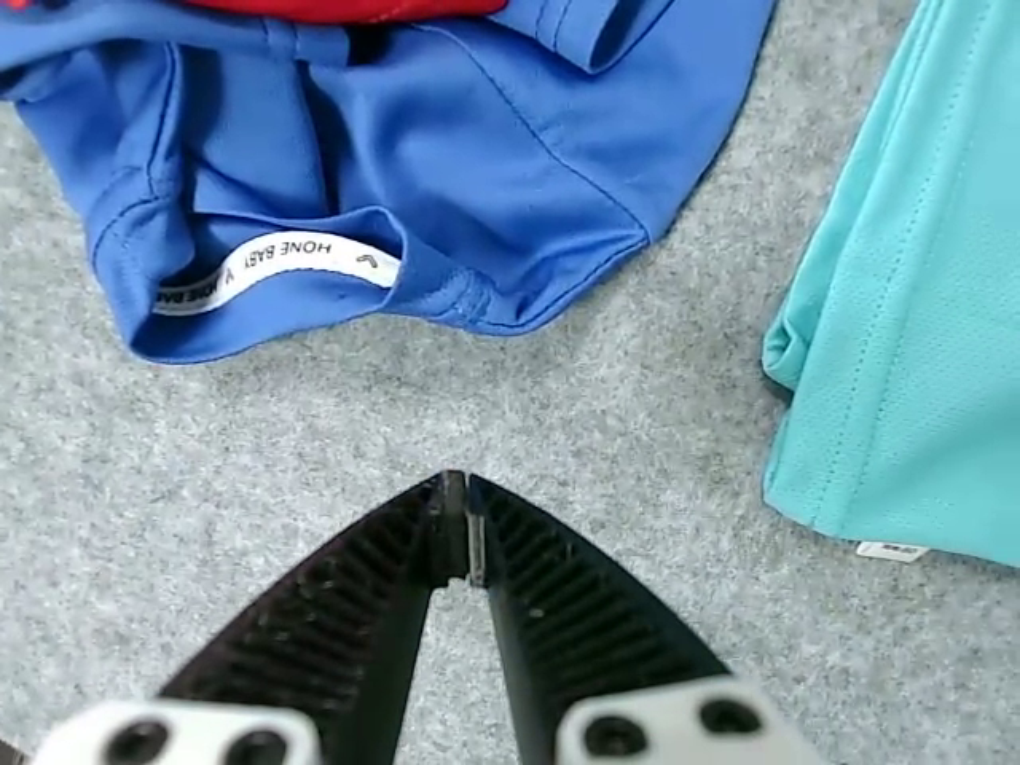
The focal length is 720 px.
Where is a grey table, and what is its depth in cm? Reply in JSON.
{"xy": [190, 464], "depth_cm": 21.5}
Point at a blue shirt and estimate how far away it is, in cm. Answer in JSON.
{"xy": [415, 158], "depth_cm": 17.6}
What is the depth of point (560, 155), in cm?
17.3
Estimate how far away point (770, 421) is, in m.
0.18
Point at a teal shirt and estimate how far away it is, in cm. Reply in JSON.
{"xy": [907, 303], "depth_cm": 15.8}
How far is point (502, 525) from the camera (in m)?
0.12
